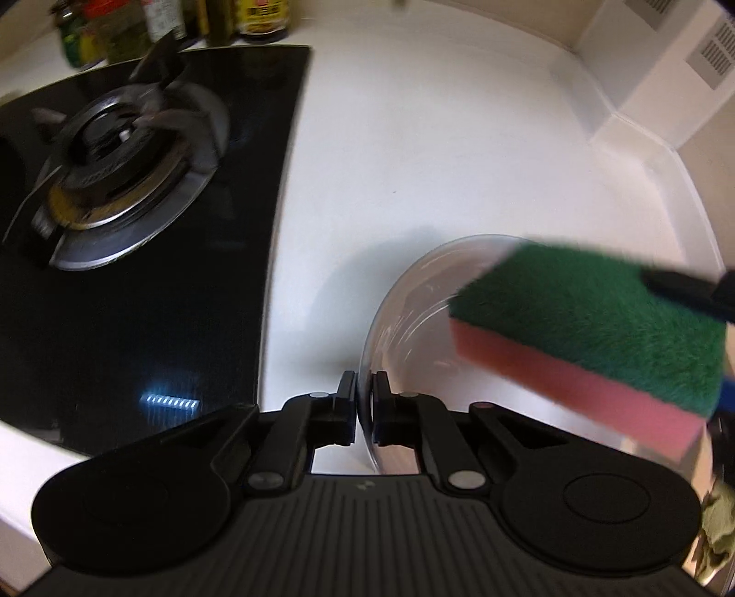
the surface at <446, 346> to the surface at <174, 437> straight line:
15.1 centimeters
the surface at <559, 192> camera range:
29.1 centimeters
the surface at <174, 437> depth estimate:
6.9 centimeters
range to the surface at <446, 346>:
18.9 centimeters
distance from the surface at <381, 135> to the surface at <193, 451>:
27.7 centimeters
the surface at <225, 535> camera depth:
4.3 centimeters
